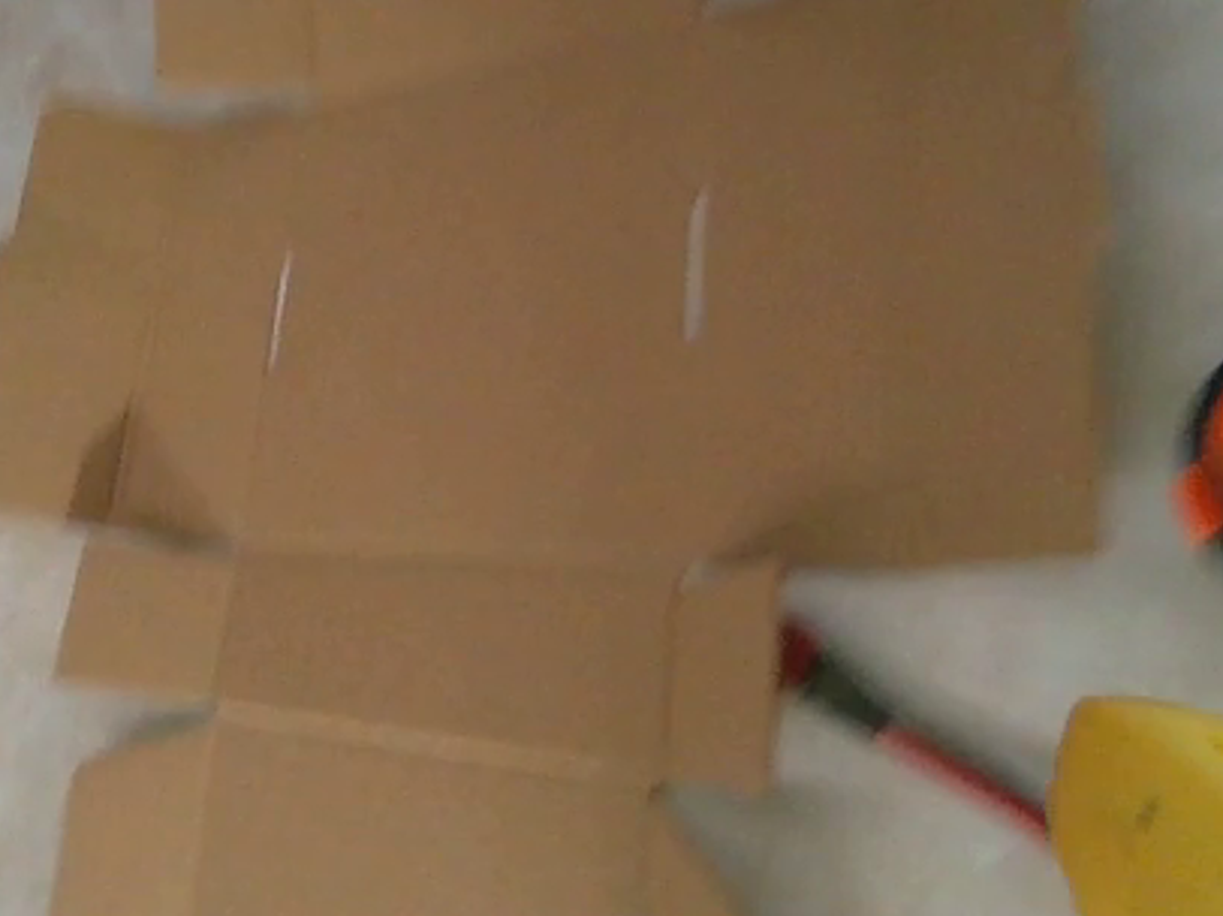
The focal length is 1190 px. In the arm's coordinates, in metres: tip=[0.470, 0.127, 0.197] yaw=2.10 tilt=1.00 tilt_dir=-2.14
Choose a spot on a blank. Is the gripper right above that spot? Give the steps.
Blank: at (528, 360)
Where the gripper would land: (1001, 780)
Error right in the image ≈ -0.107 m
Error up in the image ≈ 0.110 m
Image right, in the arm's axes = (cos(yaw), sin(yaw)) = (cos(2.10), sin(2.10)) = (-0.505, 0.863)
Image up, in the arm's axes = (-sin(yaw), cos(yaw)) = (-0.863, -0.505)
Move = error right · image right + error up · image up = -0.107 · (-0.505, 0.863) + 0.110 · (-0.863, -0.505) = (-0.041, -0.148) m
New position = tip + move = (0.470, 0.127) + (-0.041, -0.148) = (0.429, -0.021) m
Distance to move = √((-0.041)² + (-0.148)²) = 0.154 m
Lined up (within 0.02 m)? 0.154 ≥ 0.02, so no
